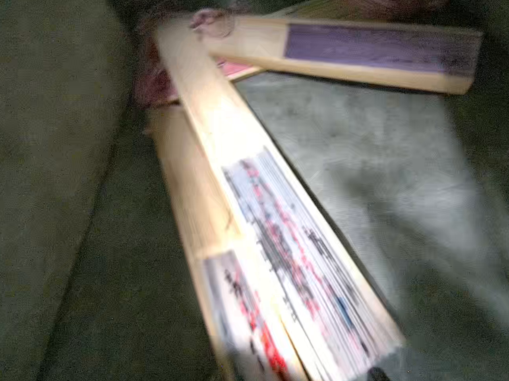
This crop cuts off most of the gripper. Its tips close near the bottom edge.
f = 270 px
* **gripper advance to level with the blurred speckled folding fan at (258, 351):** 0.006m
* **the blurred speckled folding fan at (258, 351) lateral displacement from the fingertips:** 0.011m left
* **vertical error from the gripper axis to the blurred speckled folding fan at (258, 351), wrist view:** 0.005m up
